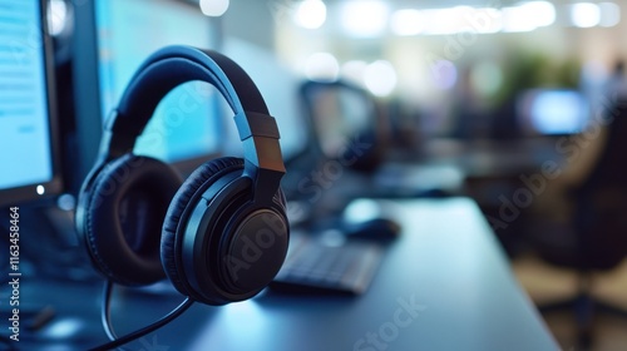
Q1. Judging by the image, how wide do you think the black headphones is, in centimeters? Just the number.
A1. 16.1

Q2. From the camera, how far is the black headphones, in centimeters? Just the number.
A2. 68.3

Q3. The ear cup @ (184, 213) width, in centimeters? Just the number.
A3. 9.9

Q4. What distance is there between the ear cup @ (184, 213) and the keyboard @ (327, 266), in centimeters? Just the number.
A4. 28.5

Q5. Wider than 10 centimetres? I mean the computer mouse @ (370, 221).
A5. no

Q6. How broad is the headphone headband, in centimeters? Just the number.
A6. 12.9

